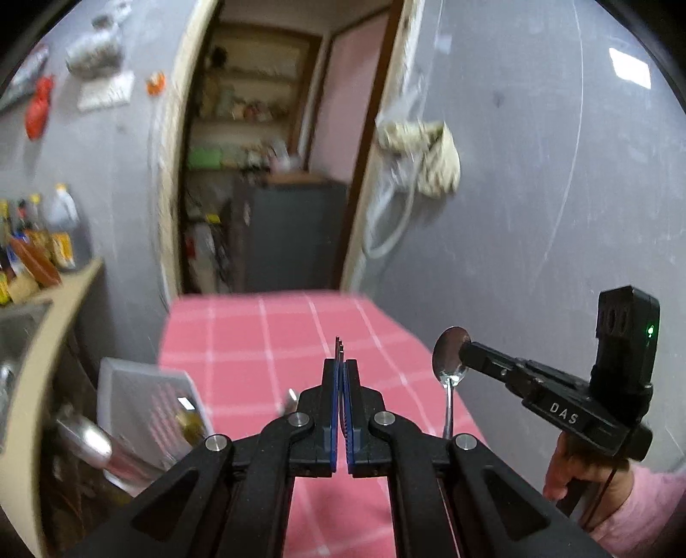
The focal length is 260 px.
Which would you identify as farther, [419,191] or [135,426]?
[419,191]

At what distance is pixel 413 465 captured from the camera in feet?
0.197

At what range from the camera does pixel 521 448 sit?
576 mm

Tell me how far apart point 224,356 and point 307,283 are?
108.6 centimetres

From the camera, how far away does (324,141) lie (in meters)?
1.514

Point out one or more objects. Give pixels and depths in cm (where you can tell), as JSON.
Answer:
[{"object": "basket", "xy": [142, 400], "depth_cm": 17.9}, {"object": "metal fork", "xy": [339, 345]}, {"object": "spoon", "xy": [448, 356], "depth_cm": 19.3}, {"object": "sink", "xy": [16, 331]}, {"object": "pink checked tablecloth", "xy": [265, 340], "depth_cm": 45.5}]

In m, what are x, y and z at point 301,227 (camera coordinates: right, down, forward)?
(-0.185, -0.353, 1.271)

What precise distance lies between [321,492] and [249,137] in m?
2.145

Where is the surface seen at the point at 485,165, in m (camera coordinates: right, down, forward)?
(0.440, -0.401, 0.631)

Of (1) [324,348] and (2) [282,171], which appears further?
(2) [282,171]

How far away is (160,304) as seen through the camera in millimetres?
755

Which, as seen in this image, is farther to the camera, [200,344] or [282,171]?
[282,171]

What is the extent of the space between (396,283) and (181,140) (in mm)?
943

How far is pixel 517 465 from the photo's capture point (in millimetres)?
579

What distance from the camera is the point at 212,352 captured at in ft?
1.329

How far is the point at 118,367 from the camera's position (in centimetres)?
15.6

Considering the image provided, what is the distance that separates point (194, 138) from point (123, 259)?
4.582ft

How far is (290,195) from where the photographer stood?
45.45 inches
